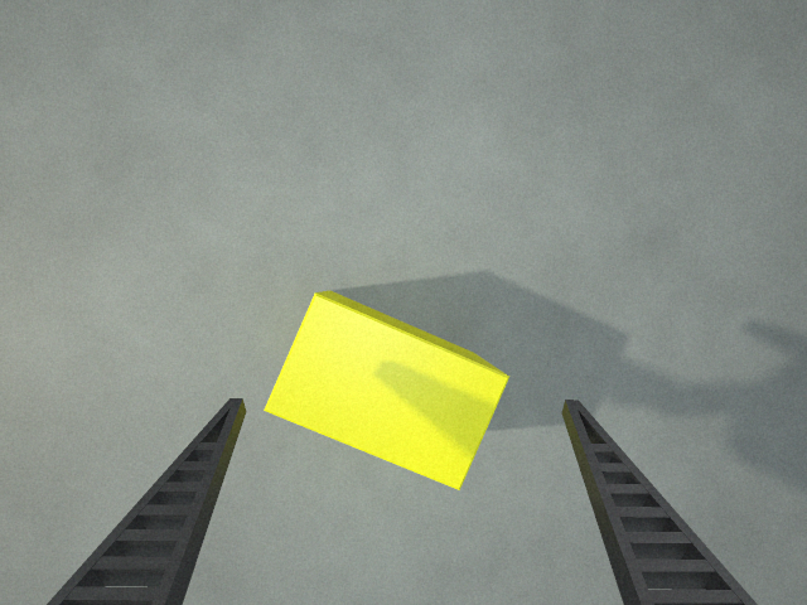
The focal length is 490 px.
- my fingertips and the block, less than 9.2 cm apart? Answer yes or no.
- yes
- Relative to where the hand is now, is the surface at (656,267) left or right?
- Going by the photo, right.
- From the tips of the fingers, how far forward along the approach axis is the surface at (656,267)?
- Something like 13.4 cm.
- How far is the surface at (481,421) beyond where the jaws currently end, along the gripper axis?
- 2.8 cm forward.
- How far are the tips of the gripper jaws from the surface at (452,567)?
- Approximately 17.5 cm.
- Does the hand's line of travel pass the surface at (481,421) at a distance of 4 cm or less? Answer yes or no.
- no
